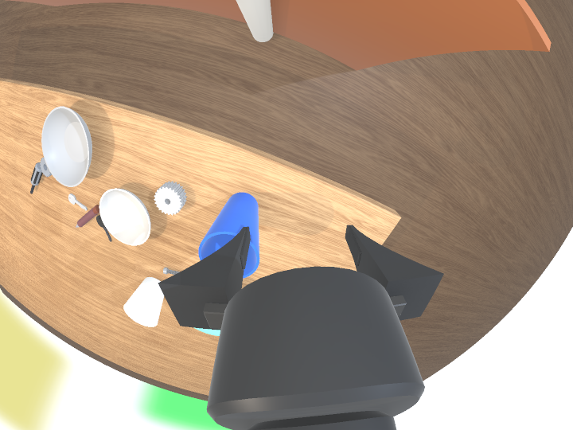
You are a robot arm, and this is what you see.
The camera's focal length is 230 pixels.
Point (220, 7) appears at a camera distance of 604 millimeters.
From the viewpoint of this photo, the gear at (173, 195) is 294 millimeters away.
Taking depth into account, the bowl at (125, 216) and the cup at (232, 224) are 240 millimeters apart.
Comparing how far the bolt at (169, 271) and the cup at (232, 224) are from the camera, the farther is the bolt.
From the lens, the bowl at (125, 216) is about 328 millimeters away.
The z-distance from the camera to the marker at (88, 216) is 311 millimeters.
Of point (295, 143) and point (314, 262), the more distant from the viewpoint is point (295, 143).
